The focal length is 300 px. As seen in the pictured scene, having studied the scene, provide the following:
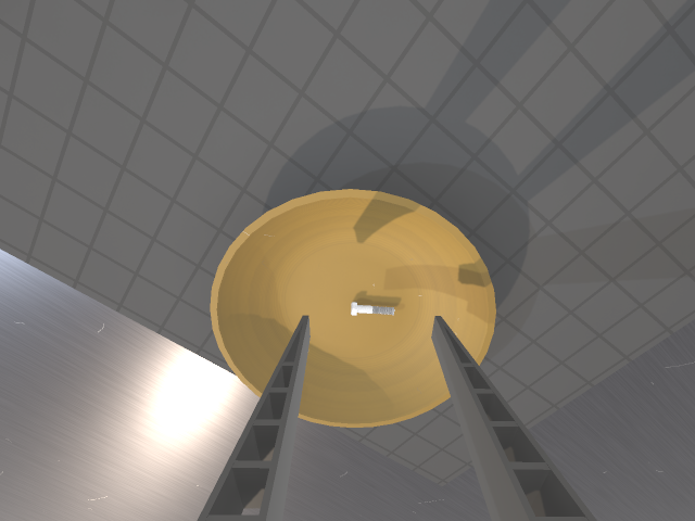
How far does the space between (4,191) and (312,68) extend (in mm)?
153

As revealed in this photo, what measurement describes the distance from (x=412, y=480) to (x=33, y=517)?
0.319 m

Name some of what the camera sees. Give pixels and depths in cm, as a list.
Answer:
- bolt [370,309]: 14.9 cm
- bowl [339,270]: 14.6 cm

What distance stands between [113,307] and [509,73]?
218 mm

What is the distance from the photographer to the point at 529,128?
0.122 meters

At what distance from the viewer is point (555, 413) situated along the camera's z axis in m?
0.186

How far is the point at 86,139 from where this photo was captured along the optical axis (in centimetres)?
12.9

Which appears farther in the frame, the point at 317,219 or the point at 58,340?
the point at 58,340

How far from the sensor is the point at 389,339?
0.162m

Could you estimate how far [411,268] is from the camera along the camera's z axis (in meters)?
0.144

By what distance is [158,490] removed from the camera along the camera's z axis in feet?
0.762

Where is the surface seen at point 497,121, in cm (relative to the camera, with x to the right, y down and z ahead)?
(6.1, -5.6, 12.1)

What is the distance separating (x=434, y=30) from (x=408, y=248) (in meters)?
0.083

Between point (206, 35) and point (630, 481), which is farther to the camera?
point (630, 481)

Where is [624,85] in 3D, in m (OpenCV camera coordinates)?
(0.106, -0.067, 0.115)

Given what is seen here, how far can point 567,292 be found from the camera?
0.497ft

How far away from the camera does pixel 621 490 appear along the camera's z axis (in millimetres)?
214

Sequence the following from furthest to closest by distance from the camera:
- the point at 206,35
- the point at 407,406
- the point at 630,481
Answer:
the point at 630,481 > the point at 407,406 > the point at 206,35
